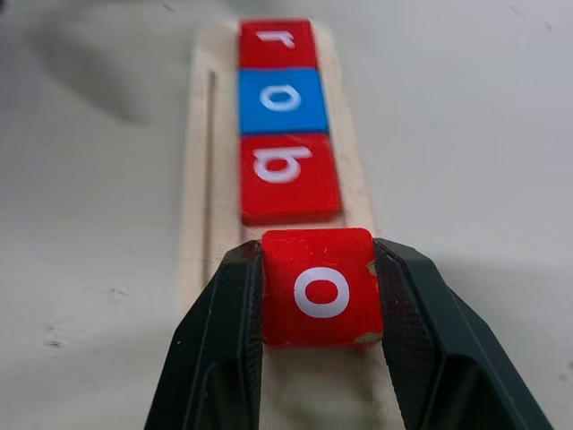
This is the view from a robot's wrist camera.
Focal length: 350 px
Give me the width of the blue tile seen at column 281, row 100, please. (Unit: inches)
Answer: approx. 1.2 inches
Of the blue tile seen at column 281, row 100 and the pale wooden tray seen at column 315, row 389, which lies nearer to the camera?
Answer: the pale wooden tray
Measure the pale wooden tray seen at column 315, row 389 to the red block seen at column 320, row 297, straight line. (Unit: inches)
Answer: approx. 0.9 inches
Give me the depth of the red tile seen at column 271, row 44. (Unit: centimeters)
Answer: approx. 14.2 centimeters
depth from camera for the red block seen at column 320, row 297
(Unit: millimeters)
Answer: approx. 89 millimeters
